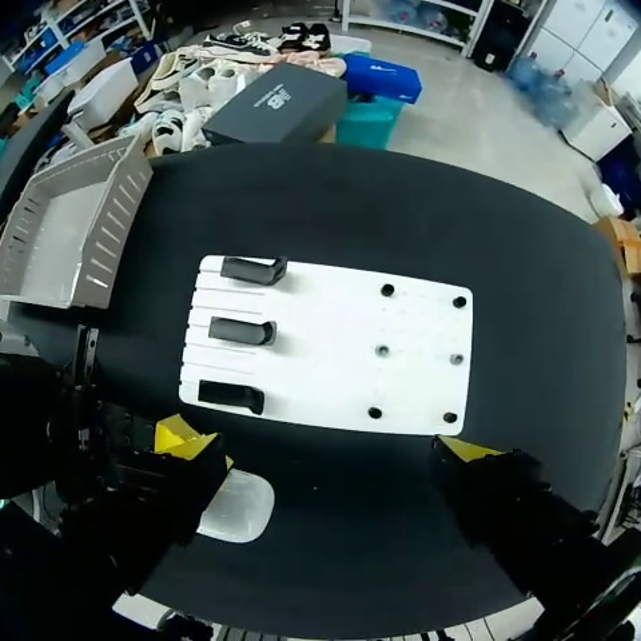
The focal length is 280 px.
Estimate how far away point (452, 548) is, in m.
0.25
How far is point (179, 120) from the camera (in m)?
0.54
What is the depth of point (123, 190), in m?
0.25
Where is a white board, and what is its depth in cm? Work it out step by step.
Position in the image: (354, 350)
Opposite edges: (318, 425), (338, 267)
Size in the image = sqrt((338 - 318)^2 + (425 - 267)^2) = 159 px
True size: about 15.7 cm
Depth = focal length * true size / size in the image = 280 * 15.7 / 159 = 27.6 cm
